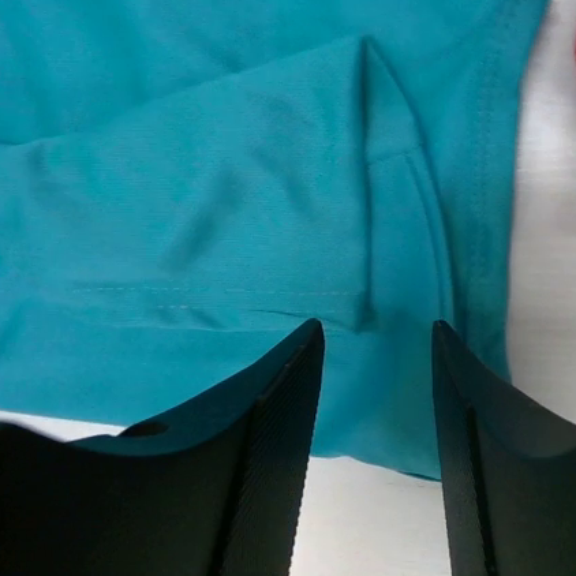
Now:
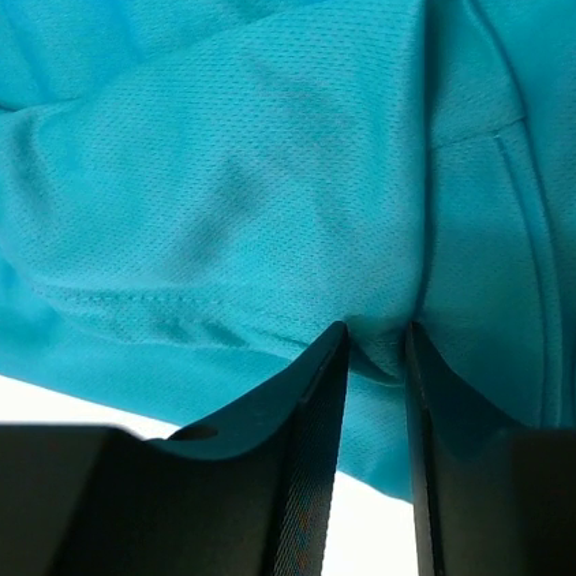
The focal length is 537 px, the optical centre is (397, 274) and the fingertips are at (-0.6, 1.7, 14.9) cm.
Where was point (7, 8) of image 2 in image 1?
[20, 58]
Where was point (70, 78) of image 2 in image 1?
[74, 117]
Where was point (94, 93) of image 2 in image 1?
[102, 126]
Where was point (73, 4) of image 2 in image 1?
[82, 56]
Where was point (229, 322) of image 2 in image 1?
[214, 304]
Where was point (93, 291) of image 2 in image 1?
[97, 282]
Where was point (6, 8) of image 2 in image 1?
[19, 58]
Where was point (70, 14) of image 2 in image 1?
[79, 64]
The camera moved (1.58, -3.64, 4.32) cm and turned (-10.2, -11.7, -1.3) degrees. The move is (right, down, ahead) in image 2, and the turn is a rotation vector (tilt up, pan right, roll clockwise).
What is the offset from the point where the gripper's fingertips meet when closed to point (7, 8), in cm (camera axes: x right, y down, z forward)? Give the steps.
Same point in image 1: (20, 58)
Lens distortion: small
Corrected for the turn = (20, 58) rotated by (10.2, 11.7, 1.3) degrees = (146, -37)
Shift in x = 146 - 7 = 139 px
Pixels from centre = 146 - 397 = -251 px
Depth = (focal length * move right - pixels from centre * move ahead) / shift = (537 * 1.58 - (-251) * 4.32) / 139 = (848.46 - (-1084.32)) / 139 = 1932.78 / 139 = 13.9 cm
Right of the camera ≈ -10.3 cm
Down from the camera ≈ -7.0 cm
Offset = (right, down, depth) - fingertips = (-10.3, -7.0, 13.9) - (-0.6, 1.7, 14.9) = (-9.7, -8.7, -1.0) cm
Between the fingers? no
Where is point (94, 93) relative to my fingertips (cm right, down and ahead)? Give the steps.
Same point in image 1: (102, 126)
Lens distortion: small
Corrected for the turn = (102, 126) rotated by (10.2, 11.7, 1.3) degrees = (222, 29)
Shift in x = 222 - 94 = 128 px
Pixels from centre = 222 - 397 = -175 px
Depth = (focal length * move right - pixels from centre * move ahead) / shift = (537 * 1.58 - (-175) * 4.32) / 128 = (848.46 - (-756)) / 128 = 1604.46 / 128 = 12.5 cm
Right of the camera ≈ -7.2 cm
Down from the camera ≈ -4.3 cm
Offset = (right, down, depth) - fingertips = (-7.2, -4.3, 12.5) - (-0.6, 1.7, 14.9) = (-6.6, -6.0, -2.4) cm
Between the fingers? no
